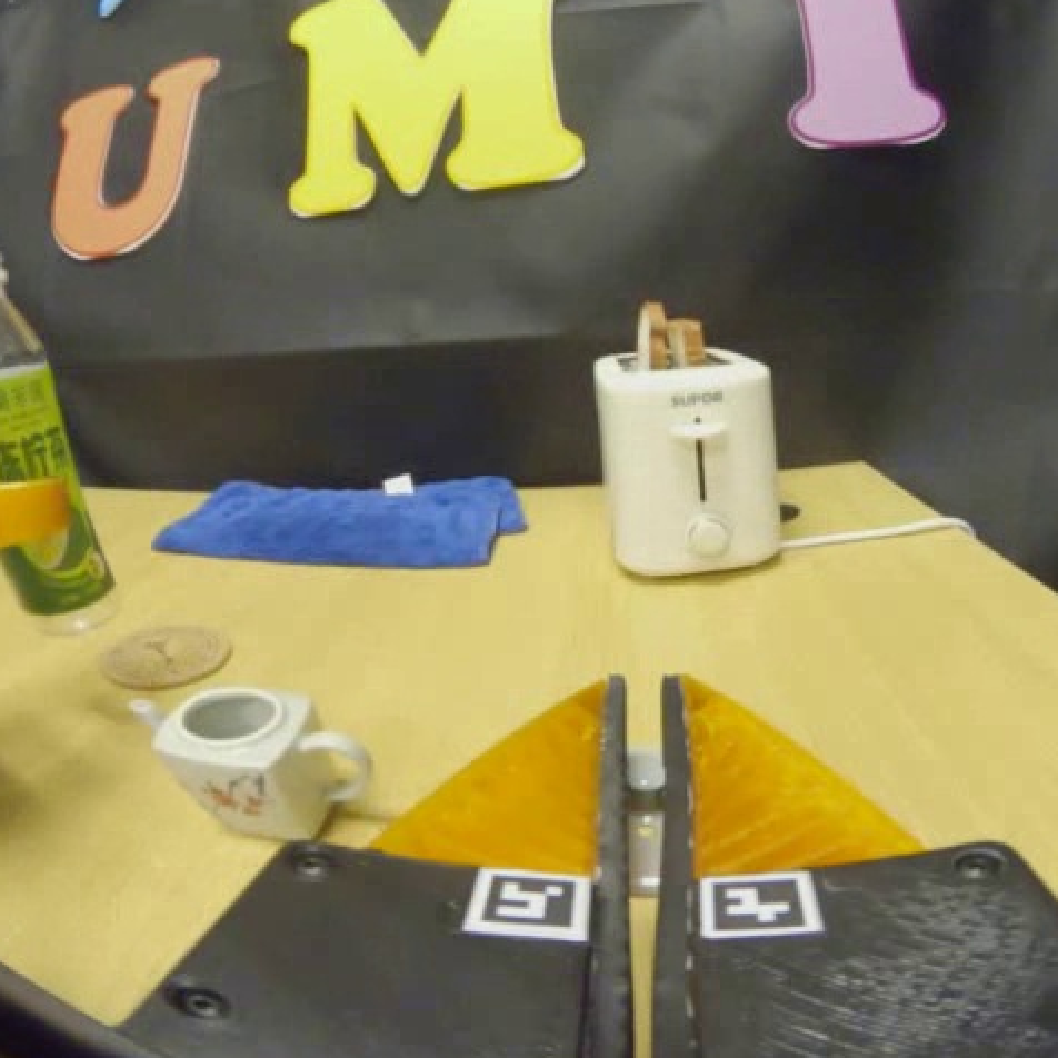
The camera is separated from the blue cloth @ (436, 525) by 26.1in.
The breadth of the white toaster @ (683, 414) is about 4.9in.
